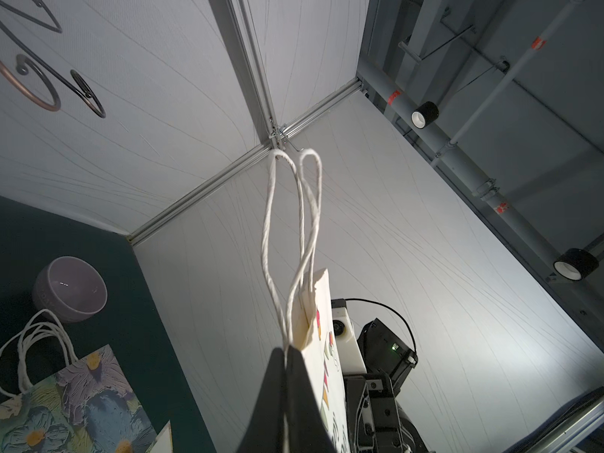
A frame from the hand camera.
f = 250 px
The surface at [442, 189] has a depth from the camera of 83 cm.
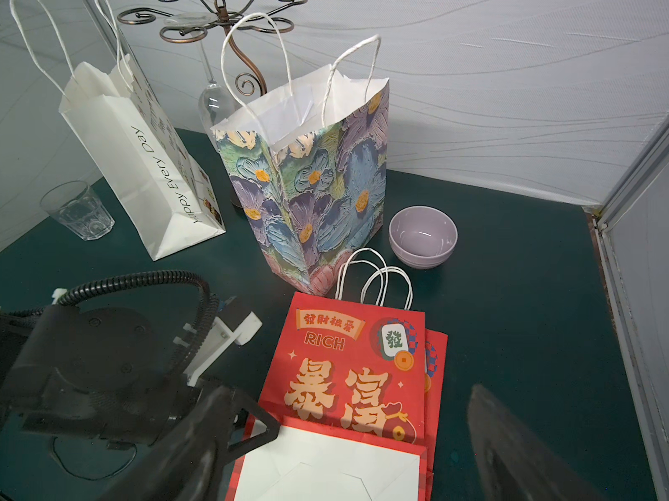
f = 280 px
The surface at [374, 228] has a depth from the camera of 55 cm.
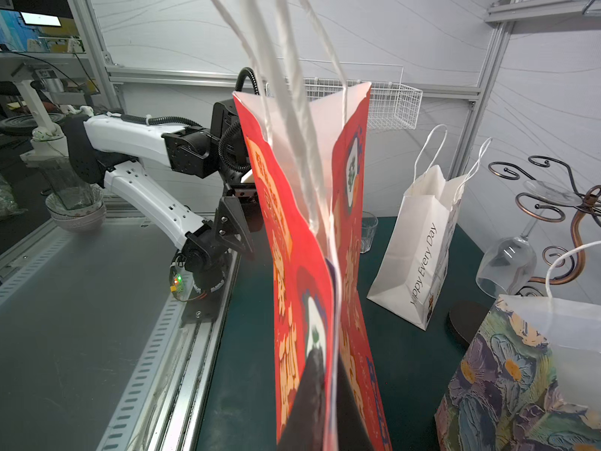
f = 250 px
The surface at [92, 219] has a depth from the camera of 76 cm.
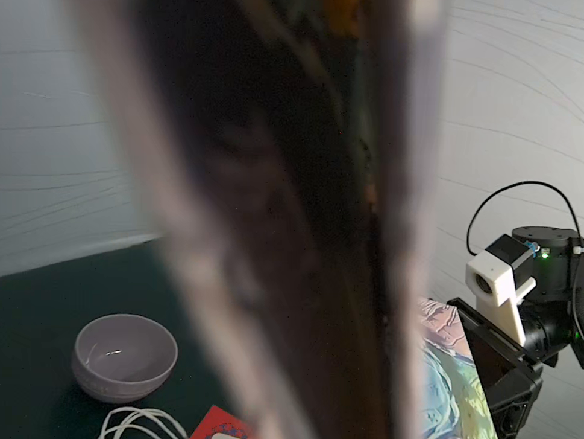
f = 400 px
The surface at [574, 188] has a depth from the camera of 60 cm.
